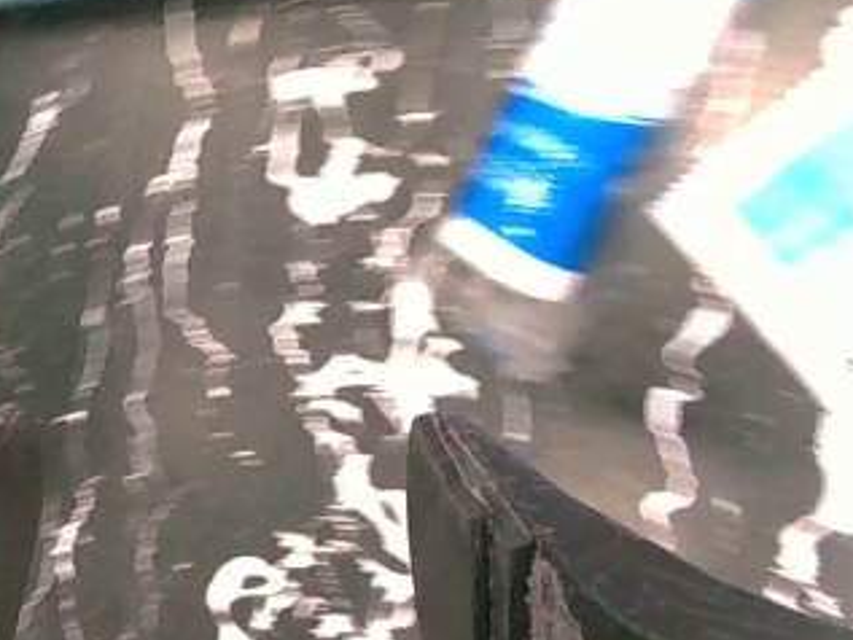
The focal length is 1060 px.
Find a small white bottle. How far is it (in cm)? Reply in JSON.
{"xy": [639, 20], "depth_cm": 20.9}
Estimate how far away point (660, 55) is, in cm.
20.7
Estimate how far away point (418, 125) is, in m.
0.256
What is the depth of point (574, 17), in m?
0.218
